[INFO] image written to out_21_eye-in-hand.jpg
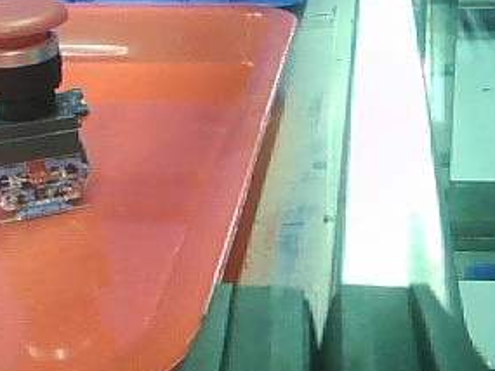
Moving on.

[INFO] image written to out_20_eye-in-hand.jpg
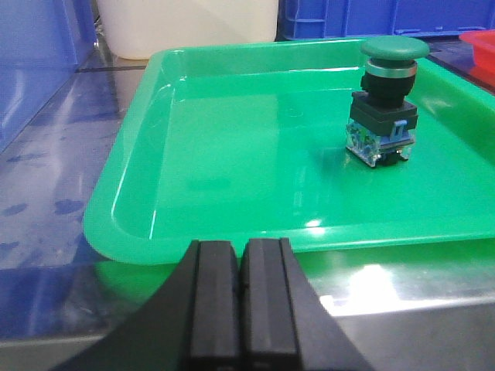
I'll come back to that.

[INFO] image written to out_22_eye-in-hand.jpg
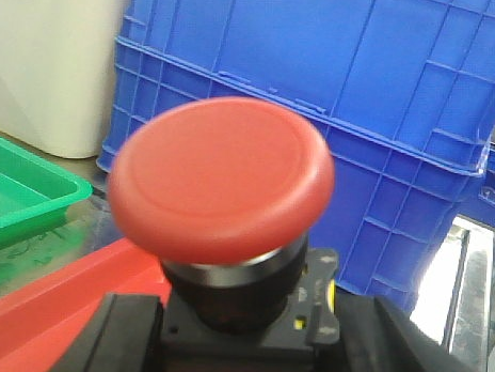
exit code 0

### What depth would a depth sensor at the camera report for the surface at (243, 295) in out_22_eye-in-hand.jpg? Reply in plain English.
Maybe 4 inches.

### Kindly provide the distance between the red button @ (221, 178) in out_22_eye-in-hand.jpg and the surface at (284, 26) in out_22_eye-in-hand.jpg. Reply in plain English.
Around 19 inches.

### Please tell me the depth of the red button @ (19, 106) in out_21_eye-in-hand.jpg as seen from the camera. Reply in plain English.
12 inches from the camera.

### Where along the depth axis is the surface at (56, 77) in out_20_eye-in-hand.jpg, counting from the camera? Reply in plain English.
16 inches.

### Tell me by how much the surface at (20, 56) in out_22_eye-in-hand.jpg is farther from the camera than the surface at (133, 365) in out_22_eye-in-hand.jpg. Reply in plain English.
The surface at (20, 56) in out_22_eye-in-hand.jpg is farther by 21 inches.

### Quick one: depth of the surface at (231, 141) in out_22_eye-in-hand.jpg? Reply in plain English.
3 inches or so.

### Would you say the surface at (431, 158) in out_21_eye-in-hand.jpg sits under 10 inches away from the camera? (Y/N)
N

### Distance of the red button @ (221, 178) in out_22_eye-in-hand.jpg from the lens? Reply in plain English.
About 3 inches.

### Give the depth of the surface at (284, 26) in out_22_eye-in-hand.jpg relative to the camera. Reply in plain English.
That's 21 inches.

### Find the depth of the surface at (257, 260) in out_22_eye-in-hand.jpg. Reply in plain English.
The camera is 3 inches from the surface at (257, 260) in out_22_eye-in-hand.jpg.

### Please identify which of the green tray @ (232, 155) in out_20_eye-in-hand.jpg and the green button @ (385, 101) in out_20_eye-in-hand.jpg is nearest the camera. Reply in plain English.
The nearer one is the green button.

